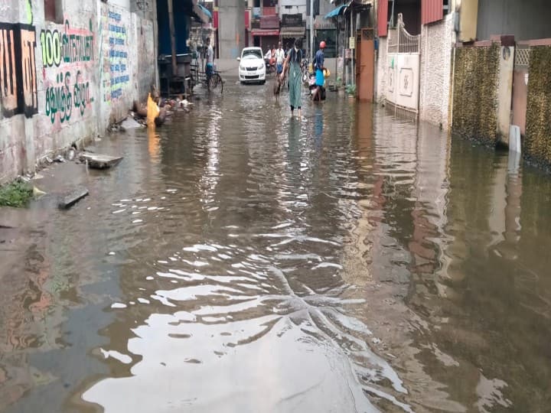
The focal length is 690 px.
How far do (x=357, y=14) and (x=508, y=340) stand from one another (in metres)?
27.2

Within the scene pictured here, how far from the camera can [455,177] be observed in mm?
9602

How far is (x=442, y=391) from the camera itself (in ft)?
11.9

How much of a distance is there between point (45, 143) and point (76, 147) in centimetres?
172

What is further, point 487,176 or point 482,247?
point 487,176

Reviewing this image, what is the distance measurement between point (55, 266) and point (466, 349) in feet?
11.1

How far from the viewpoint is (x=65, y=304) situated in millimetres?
4855

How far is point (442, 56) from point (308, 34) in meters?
36.8

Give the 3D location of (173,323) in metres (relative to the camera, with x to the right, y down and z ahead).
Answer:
(-0.68, 0.78, 4.55)

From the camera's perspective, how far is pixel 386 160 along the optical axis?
11188 millimetres

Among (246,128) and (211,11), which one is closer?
(246,128)

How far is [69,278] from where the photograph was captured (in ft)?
17.7

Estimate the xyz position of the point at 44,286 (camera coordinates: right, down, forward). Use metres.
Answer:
(-1.77, 0.61, 5.23)

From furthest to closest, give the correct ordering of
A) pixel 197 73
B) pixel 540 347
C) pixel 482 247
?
pixel 197 73 > pixel 482 247 > pixel 540 347

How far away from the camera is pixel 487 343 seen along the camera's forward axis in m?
4.20

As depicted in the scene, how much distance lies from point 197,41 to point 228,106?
2552cm

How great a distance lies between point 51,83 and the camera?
10492mm

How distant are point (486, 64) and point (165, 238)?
8196mm

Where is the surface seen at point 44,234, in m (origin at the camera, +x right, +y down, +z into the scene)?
(-2.26, 0.27, 6.70)

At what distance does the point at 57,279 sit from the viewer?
5383 mm

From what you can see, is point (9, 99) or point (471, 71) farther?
point (471, 71)

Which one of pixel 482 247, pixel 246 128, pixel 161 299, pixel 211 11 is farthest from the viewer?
pixel 211 11

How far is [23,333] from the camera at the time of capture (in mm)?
4352
